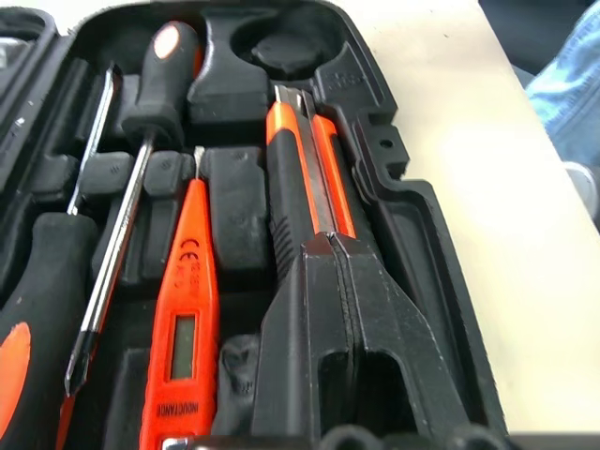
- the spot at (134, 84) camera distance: 0.172 m.
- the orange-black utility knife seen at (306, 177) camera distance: 0.126 m.
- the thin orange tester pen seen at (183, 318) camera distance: 0.101 m.
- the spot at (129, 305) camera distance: 0.111 m.
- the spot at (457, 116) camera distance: 0.186 m.
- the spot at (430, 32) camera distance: 0.234 m.
